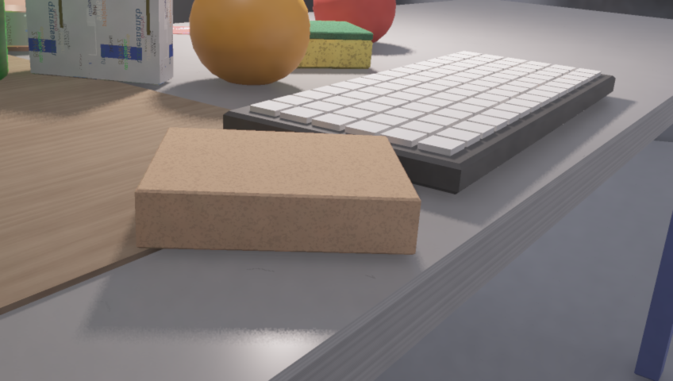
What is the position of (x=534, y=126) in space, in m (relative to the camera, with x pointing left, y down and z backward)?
(-0.106, -0.034, -0.384)

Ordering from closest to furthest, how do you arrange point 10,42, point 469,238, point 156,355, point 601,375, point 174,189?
point 156,355 → point 174,189 → point 469,238 → point 10,42 → point 601,375

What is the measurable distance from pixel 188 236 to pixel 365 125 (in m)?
0.13

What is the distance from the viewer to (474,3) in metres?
1.29

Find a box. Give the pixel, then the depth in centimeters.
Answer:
[276, 194], 23.6 centimeters

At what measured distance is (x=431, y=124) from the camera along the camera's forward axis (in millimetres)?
354

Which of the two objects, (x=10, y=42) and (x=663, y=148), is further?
(x=663, y=148)

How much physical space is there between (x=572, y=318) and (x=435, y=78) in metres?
1.27

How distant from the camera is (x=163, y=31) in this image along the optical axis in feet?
1.55

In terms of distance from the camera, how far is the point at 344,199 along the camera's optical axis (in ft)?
0.78

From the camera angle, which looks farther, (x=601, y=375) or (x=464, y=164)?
(x=601, y=375)

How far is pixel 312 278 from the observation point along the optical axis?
0.23 meters

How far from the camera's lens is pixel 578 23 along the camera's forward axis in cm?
107.4

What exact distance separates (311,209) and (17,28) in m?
0.41

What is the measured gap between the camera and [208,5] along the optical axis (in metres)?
0.46

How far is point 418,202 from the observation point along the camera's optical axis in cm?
24.1

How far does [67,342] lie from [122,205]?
0.09 meters

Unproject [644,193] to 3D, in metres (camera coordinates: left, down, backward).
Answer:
(-1.055, 0.010, -2.472)
